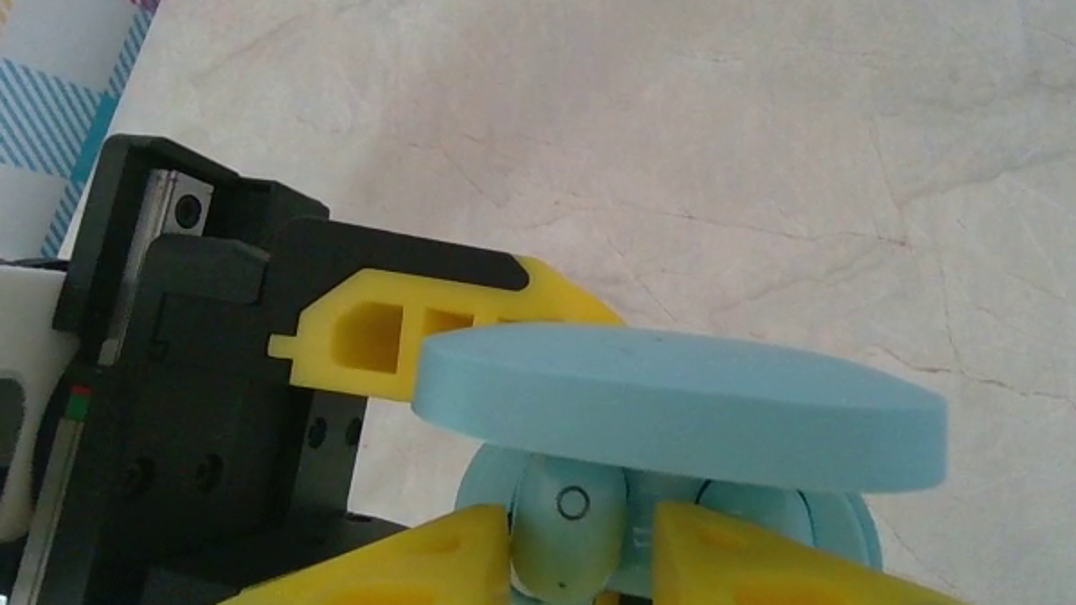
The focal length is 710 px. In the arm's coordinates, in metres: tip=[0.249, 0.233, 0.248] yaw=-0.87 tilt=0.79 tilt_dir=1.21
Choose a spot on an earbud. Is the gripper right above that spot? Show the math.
Earbud: at (569, 506)
Going straight down, the gripper lands at: (578, 541)
Gap right in the image ≈ 0.000 m
Gap up in the image ≈ 0.004 m
Image right, in the arm's axes = (cos(yaw), sin(yaw)) = (cos(-0.87), sin(-0.87)) = (0.645, -0.764)
Image up, in the arm's axes = (-sin(yaw), cos(yaw)) = (0.764, 0.645)
Move = gap right × image right + gap up × image up = 0.000 × (0.645, -0.764) + 0.004 × (0.764, 0.645) = (0.003, 0.003) m
Goal = tip + move = (0.249, 0.233) + (0.003, 0.003) = (0.252, 0.236) m
Length of the move = √(0.003² + 0.003²) = 0.004 m
Lined up (within 0.02 m)? 0.004 < 0.02, so yes
